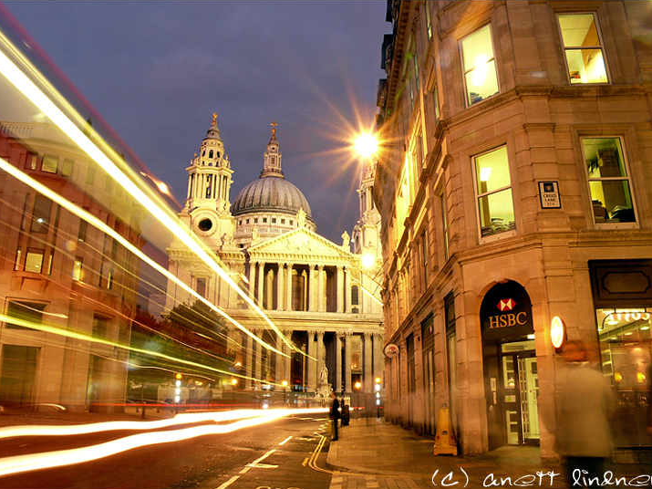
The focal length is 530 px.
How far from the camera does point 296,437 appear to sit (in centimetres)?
2070

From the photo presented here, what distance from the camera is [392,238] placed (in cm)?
3213

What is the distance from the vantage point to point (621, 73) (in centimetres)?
1201

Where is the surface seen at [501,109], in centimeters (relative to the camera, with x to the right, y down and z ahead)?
(421, -326, 1300)

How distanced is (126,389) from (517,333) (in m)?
26.3

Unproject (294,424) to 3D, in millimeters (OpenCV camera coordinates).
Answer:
(-1885, 10570, 31038)

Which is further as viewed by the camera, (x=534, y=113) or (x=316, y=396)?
(x=316, y=396)

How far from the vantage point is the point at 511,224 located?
500 inches

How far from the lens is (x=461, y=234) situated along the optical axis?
537 inches

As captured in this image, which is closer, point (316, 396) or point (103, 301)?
point (103, 301)

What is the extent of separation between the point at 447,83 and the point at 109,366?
2477 cm

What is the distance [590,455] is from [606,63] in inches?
368

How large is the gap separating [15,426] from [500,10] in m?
18.4

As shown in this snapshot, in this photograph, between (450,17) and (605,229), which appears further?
(450,17)

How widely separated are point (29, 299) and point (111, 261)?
6.63 meters

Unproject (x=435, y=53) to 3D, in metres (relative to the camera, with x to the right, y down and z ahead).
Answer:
(3.14, -5.49, 15.41)

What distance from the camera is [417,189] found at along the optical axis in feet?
67.4

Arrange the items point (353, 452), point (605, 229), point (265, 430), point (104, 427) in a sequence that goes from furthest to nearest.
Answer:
1. point (265, 430)
2. point (104, 427)
3. point (353, 452)
4. point (605, 229)

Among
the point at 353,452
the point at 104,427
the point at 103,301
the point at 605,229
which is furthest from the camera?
the point at 103,301

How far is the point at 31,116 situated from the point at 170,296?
6026 cm

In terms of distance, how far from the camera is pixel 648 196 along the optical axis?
11.3m

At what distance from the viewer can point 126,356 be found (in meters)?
31.7

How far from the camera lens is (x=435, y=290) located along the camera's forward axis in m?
17.0
